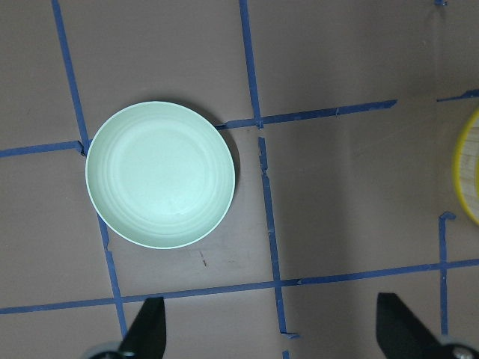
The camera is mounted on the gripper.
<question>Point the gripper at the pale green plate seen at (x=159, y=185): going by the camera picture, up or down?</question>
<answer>Seen from the hand camera, aiming at the pale green plate calls for a shift up.</answer>
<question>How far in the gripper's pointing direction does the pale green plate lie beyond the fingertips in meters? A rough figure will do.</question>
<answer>The axial distance from the jaws to the pale green plate is 0.33 m.</answer>
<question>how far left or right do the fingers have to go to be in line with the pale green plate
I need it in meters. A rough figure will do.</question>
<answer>The sideways correction needed to align the end effector with the pale green plate is 0.13 m to the left.</answer>
